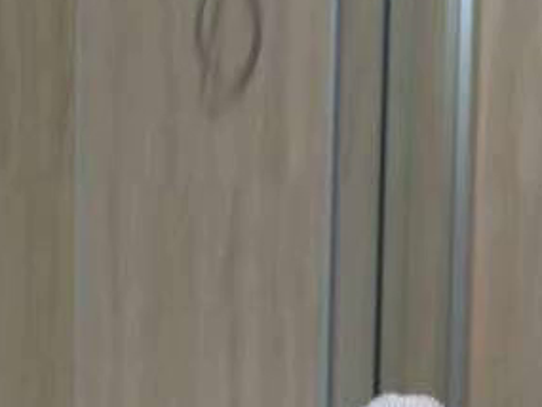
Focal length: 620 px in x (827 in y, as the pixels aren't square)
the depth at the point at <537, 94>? Approx. 98.9 cm.
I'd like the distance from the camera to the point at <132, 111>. Approx. 136.7 cm.
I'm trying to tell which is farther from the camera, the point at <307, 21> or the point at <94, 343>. The point at <94, 343>.
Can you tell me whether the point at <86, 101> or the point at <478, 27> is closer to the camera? The point at <478, 27>.
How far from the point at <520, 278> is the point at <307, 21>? Approx. 53.2 cm.
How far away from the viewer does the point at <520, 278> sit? Approx. 98.1 cm.
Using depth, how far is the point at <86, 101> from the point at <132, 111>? Approx. 12.3 cm.
